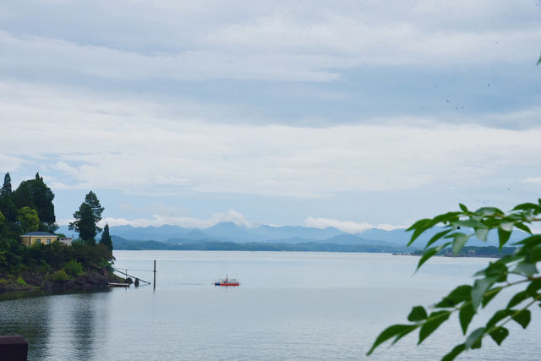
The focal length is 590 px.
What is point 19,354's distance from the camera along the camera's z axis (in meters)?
16.3

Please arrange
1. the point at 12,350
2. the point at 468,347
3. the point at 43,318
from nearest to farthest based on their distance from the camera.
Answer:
the point at 468,347 → the point at 12,350 → the point at 43,318

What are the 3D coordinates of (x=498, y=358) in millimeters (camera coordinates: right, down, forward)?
(23094, 17995, 59438)

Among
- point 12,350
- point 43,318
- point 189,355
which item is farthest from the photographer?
point 43,318

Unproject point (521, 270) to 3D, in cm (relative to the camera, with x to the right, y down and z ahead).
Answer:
(82, 29, 193)

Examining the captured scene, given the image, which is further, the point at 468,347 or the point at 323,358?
the point at 323,358

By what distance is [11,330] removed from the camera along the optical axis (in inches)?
2557

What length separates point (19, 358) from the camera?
16422mm

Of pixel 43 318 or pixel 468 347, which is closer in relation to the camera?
pixel 468 347

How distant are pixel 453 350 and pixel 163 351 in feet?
201

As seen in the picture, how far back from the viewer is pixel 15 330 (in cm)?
6494

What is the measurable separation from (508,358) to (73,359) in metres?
42.4

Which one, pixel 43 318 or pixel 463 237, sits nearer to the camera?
pixel 463 237

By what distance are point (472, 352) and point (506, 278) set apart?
6448cm

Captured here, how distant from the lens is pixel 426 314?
79.8 inches

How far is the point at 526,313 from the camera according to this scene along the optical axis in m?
2.28

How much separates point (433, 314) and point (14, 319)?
3085 inches

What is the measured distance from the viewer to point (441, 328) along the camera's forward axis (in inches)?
3127

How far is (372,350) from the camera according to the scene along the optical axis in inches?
69.8

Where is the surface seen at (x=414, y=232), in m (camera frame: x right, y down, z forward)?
(0.59, 0.21, 2.40)

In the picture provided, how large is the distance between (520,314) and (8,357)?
648 inches

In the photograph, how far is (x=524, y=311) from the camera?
2.24m

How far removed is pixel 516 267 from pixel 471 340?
0.94ft
